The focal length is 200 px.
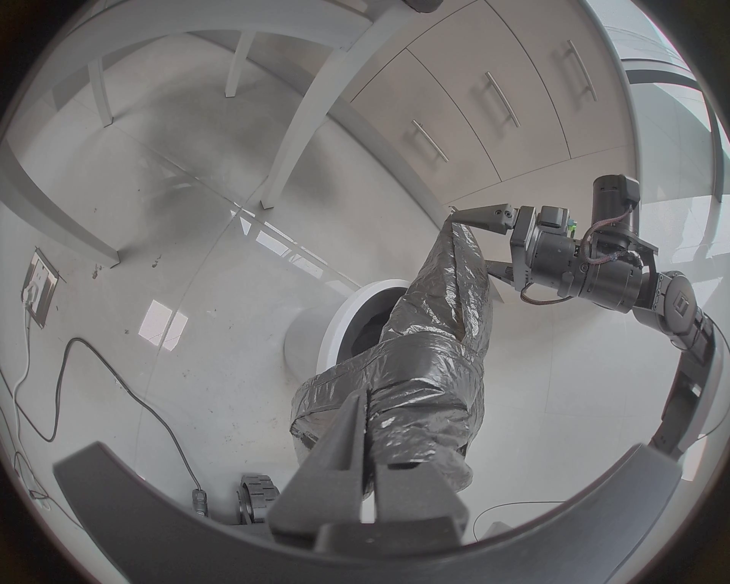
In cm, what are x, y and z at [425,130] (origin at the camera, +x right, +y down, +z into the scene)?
(16.8, -44.9, 43.4)

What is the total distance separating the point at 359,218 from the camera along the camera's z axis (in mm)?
547

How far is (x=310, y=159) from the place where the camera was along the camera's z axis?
46.0cm

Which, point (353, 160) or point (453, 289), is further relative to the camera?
point (353, 160)

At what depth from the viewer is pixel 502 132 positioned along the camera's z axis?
0.347 metres

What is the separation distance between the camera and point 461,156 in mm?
459

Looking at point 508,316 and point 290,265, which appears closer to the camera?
point 290,265

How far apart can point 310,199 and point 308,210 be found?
3.5 cm

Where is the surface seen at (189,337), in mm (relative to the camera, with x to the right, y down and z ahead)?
(-315, 80, 275)

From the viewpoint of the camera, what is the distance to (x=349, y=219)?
52.3 cm

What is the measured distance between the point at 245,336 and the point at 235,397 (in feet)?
0.406

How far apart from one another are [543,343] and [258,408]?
3.916 feet

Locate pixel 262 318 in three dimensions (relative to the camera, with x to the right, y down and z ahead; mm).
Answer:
(-206, 51, 365)

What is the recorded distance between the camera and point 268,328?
370 mm

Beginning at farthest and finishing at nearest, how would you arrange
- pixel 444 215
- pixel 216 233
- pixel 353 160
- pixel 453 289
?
pixel 444 215
pixel 353 160
pixel 216 233
pixel 453 289

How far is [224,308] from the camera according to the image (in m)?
0.322

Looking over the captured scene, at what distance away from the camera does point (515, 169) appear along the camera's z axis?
0.414 metres

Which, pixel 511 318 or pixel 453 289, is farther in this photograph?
pixel 511 318

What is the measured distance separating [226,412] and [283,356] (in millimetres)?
164

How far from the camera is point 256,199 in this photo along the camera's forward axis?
0.371 metres

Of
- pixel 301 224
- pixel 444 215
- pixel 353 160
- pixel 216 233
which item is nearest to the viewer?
pixel 216 233

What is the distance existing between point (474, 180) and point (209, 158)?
713 millimetres

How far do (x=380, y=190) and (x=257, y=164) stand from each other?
390 mm
